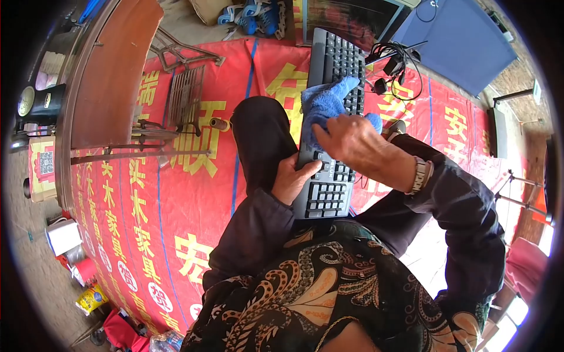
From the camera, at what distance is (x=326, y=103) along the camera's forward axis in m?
0.31

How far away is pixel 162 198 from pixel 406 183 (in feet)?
3.87

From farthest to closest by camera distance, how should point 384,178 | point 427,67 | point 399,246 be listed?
point 427,67 → point 399,246 → point 384,178

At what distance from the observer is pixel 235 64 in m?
0.79

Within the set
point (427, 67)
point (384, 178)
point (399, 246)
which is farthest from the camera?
point (427, 67)

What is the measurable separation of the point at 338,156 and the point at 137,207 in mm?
1400

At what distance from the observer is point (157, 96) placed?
0.86 meters

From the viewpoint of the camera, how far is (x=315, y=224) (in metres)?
0.38

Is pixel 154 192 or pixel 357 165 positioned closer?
pixel 357 165

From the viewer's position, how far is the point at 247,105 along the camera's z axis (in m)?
0.34

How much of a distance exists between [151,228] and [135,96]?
1060 mm

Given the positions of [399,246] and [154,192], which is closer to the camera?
[399,246]

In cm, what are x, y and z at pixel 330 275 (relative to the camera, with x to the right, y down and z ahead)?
(6.4, 13.7, 22.2)

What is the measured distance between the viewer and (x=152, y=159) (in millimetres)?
916

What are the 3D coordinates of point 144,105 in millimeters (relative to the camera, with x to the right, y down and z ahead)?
(-957, -498, 873)

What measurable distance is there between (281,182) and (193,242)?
0.92 metres

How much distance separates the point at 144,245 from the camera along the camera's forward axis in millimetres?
1046

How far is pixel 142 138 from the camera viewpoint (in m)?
0.52

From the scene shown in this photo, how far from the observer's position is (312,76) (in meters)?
0.32

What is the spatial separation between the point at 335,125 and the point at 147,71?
1407 millimetres

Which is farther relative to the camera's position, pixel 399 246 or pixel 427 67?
pixel 427 67

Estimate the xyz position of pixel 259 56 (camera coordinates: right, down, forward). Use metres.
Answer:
(-0.134, -0.642, 0.775)

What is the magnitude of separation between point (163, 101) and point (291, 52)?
0.81 metres
